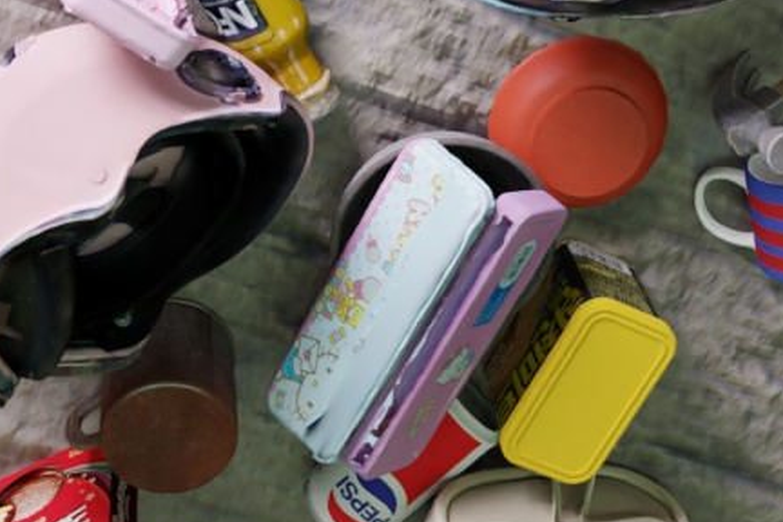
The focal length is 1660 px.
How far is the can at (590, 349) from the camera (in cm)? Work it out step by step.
Edge pixels: (631, 269), (508, 463)
True size ≈ 15.6 cm
Size in the image = √((631 − 508)² + (463 − 269)²) = 230 px
Depth = focal length × true size / size in the image = 1660 × 15.6 / 230 = 112.6 cm
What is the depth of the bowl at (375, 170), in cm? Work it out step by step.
Edge pixels: (329, 252), (536, 176)
True size ≈ 14.3 cm
Size in the image = √((536 − 329)² + (252 − 176)²) = 221 px
Depth = focal length × true size / size in the image = 1660 × 14.3 / 221 = 107.4 cm
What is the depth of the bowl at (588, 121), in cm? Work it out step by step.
Edge pixels: (521, 61), (646, 174)
True size ≈ 11.0 cm
Size in the image = √((646 − 521)² + (174 − 61)²) = 169 px
Depth = focal length × true size / size in the image = 1660 × 11.0 / 169 = 108.0 cm
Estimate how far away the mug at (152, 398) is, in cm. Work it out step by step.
Edge pixels: (231, 333), (111, 470)
True size ≈ 11.9 cm
Size in the image = √((231 − 111)² + (470 − 333)²) = 182 px
Depth = focal length × true size / size in the image = 1660 × 11.9 / 182 = 108.5 cm
